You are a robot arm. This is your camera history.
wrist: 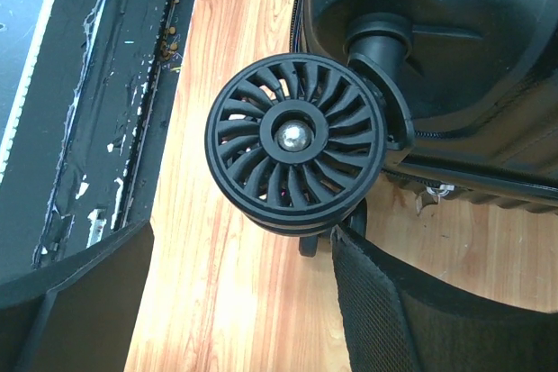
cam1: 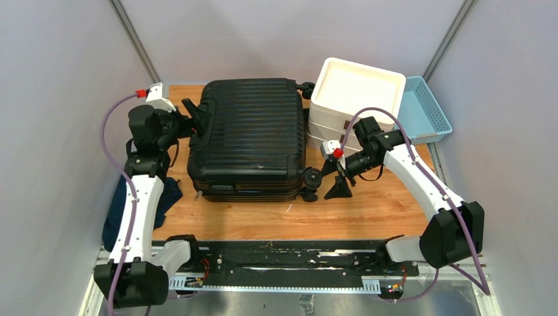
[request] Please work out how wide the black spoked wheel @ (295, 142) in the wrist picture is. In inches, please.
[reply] 2.0
